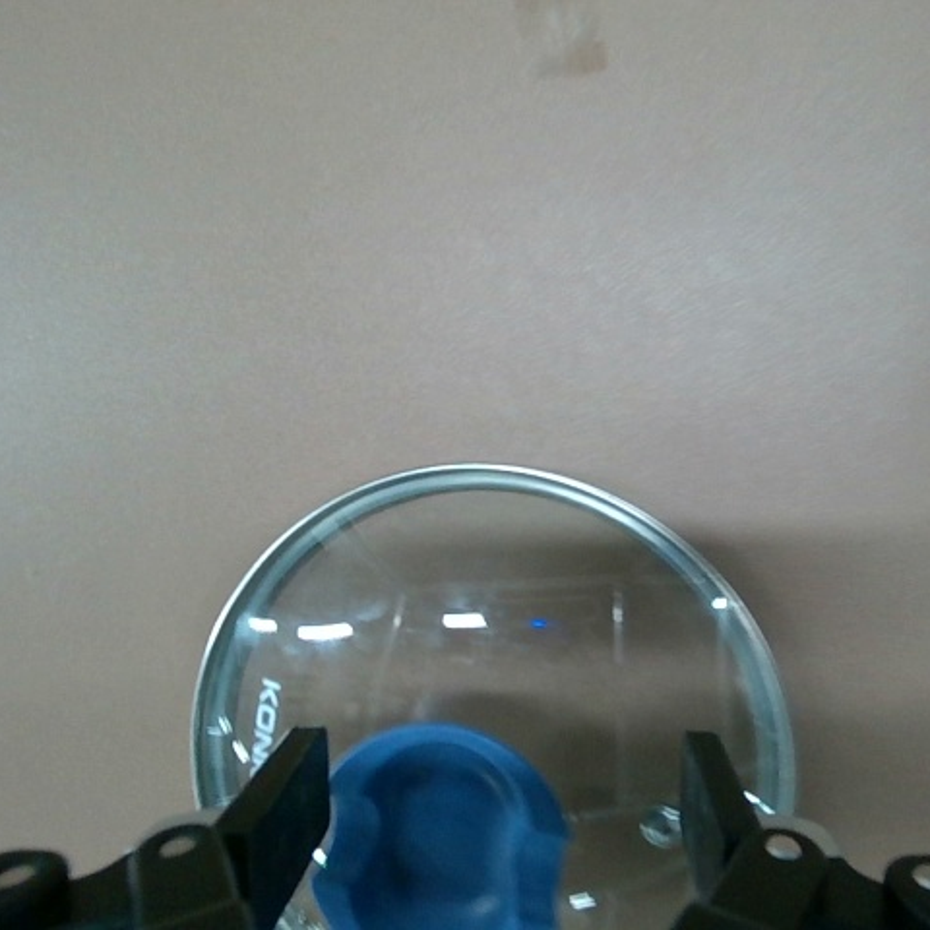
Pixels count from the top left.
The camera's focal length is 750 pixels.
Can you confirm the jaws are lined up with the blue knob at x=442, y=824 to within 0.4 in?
nope
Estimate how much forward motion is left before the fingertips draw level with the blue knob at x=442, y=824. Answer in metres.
0.006
